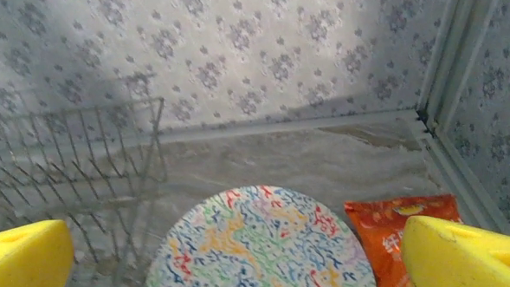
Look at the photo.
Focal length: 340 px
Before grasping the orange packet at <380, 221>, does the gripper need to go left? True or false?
False
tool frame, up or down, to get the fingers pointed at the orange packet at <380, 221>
Down
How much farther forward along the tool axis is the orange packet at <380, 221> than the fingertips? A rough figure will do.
Approx. 22 cm
